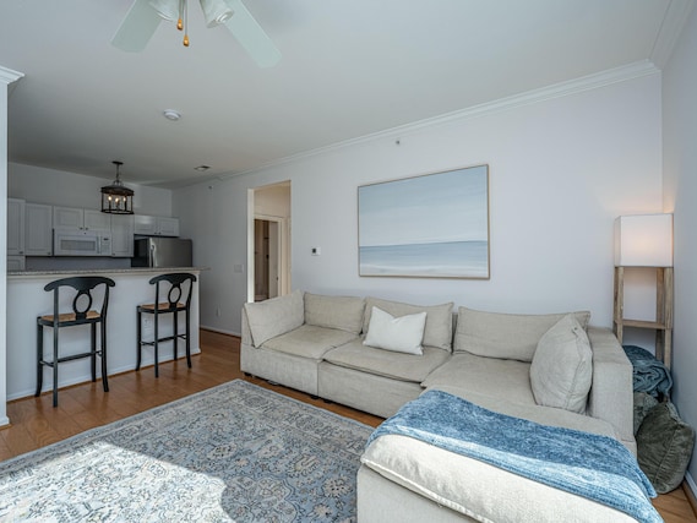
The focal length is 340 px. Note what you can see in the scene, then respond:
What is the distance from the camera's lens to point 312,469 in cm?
192

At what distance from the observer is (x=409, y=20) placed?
6.38ft

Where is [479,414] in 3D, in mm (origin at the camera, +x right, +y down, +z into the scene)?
(614, 725, 1630)

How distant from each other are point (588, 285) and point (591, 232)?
0.41 meters

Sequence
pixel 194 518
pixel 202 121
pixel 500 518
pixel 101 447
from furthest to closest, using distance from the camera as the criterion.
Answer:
1. pixel 202 121
2. pixel 101 447
3. pixel 194 518
4. pixel 500 518

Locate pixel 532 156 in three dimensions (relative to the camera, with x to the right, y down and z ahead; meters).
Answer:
(1.51, -0.87, 2.88)

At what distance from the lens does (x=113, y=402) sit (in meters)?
2.75

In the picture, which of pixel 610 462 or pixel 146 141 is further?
pixel 146 141

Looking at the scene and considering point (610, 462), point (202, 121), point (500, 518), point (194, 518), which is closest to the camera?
point (500, 518)

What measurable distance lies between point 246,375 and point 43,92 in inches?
120

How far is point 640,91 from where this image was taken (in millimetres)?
2510

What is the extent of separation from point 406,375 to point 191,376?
90.1 inches

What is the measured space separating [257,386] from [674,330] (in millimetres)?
3125

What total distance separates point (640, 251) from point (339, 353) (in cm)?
219

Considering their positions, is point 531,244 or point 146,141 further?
point 146,141

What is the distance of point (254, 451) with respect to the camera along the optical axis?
2.08 m

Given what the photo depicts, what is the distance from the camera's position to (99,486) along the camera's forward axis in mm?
1708

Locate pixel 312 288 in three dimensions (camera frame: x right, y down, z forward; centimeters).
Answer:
(-46, 34, 425)

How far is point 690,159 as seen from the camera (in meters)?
1.93

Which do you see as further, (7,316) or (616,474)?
(7,316)

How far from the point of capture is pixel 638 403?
2.06 m

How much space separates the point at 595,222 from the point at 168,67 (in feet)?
10.9

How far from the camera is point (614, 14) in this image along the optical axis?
195 cm
